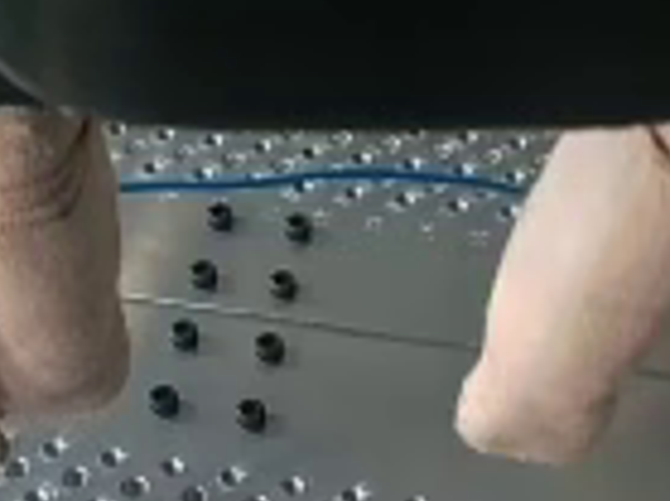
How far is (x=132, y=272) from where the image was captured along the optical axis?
532mm

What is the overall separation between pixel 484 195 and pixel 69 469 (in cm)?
19.6

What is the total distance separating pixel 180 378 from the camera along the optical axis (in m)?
0.498

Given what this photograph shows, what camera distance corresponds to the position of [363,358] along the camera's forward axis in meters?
0.507

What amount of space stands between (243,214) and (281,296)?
0.149 ft

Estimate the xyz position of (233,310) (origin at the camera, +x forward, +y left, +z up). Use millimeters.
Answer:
(520, 36, -22)

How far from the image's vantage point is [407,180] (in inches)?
22.42

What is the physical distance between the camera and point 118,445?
0.477 metres

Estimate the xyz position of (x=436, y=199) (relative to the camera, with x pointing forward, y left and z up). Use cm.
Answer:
(56.4, -3.9, 1.9)

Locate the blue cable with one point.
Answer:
(354, 175)

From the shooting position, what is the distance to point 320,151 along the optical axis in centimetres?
58.0

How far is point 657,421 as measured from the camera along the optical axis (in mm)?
492

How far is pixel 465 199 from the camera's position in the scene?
565mm
